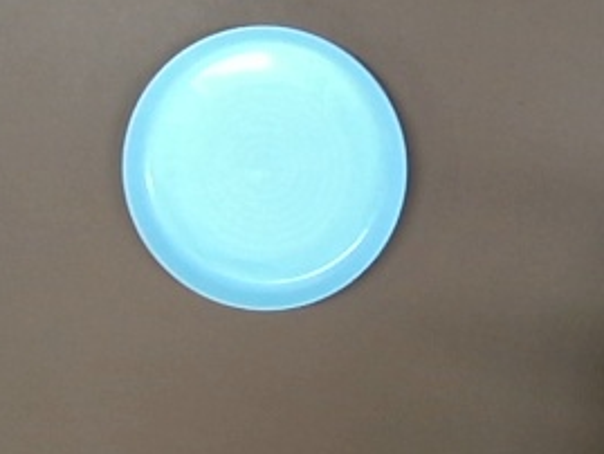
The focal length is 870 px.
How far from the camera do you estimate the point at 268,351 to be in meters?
0.603

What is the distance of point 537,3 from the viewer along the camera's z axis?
55.4 cm

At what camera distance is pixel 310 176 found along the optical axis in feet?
1.891

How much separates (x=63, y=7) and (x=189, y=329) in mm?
233

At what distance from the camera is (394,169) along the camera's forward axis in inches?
22.19

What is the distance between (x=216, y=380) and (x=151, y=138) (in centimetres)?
17.4

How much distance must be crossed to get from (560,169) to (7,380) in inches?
16.11

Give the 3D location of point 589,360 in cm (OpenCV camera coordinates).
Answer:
(19.3, 9.0, 58.9)

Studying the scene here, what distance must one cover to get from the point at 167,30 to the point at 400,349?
10.44 inches

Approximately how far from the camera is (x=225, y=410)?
0.611m

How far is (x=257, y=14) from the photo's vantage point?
1.859 ft

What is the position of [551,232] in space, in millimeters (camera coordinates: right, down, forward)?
(164, 4, 577)

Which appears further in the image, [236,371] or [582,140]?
[236,371]

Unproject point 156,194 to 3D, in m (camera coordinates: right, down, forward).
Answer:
(-0.098, -0.022, 0.583)

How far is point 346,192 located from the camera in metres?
0.576

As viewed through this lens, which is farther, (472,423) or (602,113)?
(472,423)

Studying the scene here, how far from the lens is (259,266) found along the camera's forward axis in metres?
0.589

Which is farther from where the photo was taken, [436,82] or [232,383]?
[232,383]

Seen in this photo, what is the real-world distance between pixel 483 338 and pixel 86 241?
0.916 feet

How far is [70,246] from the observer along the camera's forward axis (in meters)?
0.600

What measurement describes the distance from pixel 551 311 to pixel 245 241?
0.210 metres
